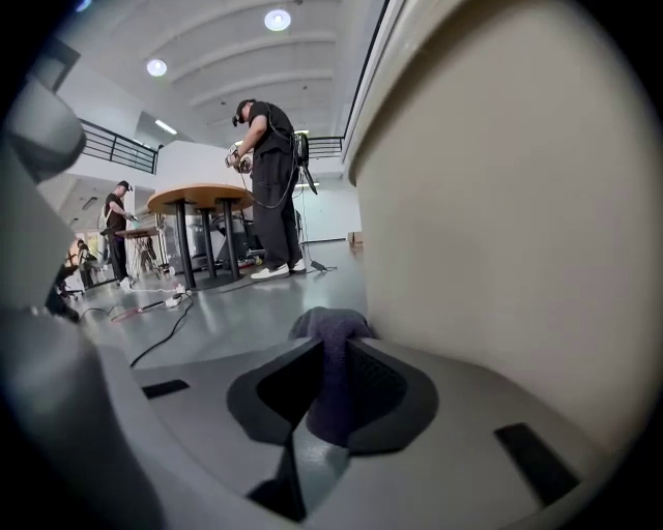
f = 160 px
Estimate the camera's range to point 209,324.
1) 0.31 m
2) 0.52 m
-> 2
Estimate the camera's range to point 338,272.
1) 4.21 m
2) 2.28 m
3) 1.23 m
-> 3
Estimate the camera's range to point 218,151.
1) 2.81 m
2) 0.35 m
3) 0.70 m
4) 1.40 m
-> 1
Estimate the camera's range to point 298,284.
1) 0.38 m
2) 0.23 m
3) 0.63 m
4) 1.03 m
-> 4
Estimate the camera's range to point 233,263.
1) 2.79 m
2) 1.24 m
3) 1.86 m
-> 2
